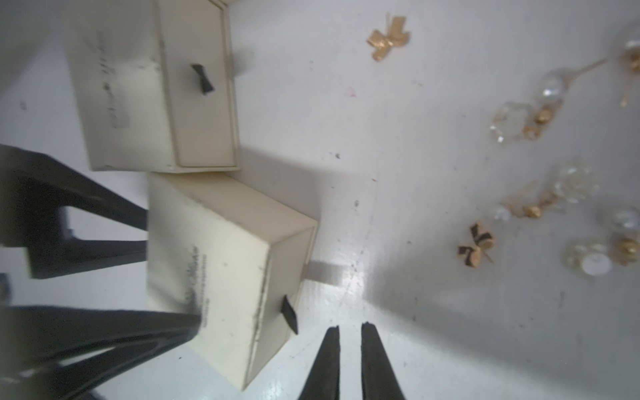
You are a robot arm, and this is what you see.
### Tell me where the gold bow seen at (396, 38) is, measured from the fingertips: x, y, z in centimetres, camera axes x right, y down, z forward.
(2.2, -11.2, -0.6)

